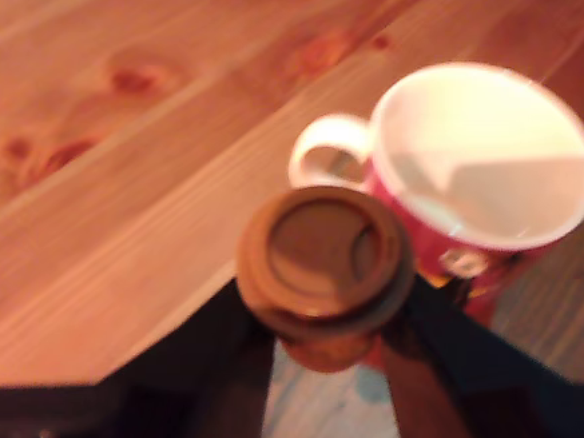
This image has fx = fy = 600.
Query: To focus on the brown coffee capsule seen at 324,259 instead of the pale handle, should a photographer set the lens farther or nearer?
Result: nearer
Query: Which is safer from a crop that removes the top part of the photo, the pale handle or the brown coffee capsule seen at 324,259?
Result: the brown coffee capsule
Query: When the pale handle is pulled away from the mug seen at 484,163, which side of the pale handle goes first, right or left?
Result: left
Query: If a horizontal line swept down the image from its top edge, which would it touch first, the pale handle or the brown coffee capsule seen at 324,259?
Result: the pale handle
Query: A person facing the same way as the camera: which side of the brown coffee capsule seen at 324,259 is the mug on for them, left or right?
Result: right
